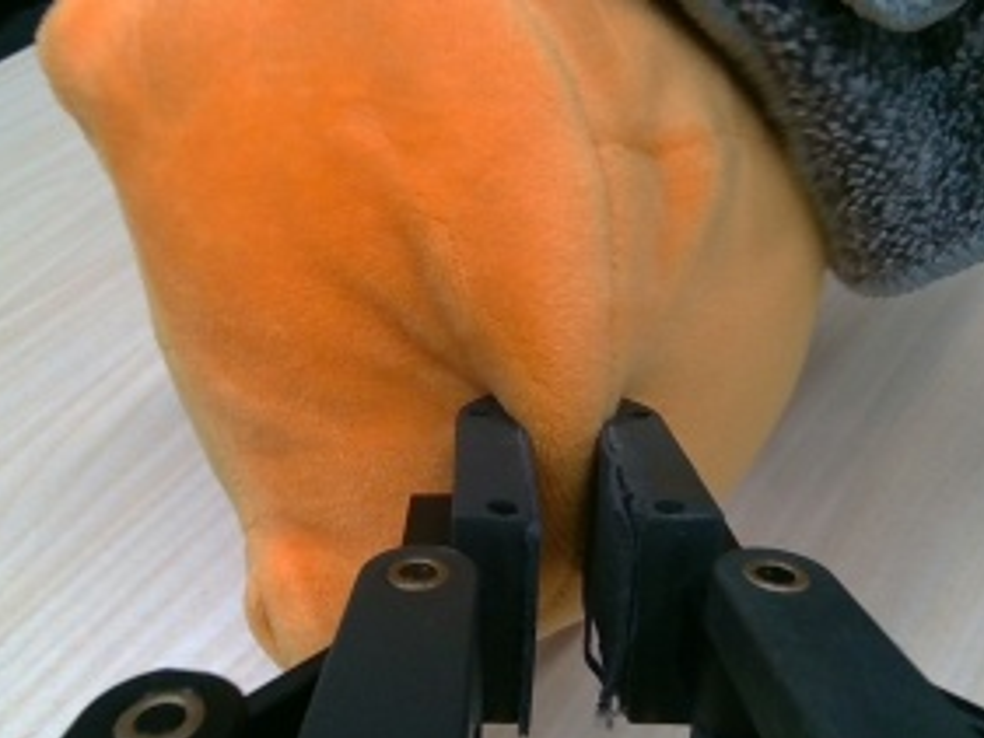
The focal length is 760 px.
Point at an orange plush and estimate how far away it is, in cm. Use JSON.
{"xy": [463, 201], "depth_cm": 10.2}
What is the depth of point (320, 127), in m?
0.11
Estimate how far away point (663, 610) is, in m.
0.08
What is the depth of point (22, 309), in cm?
25.1
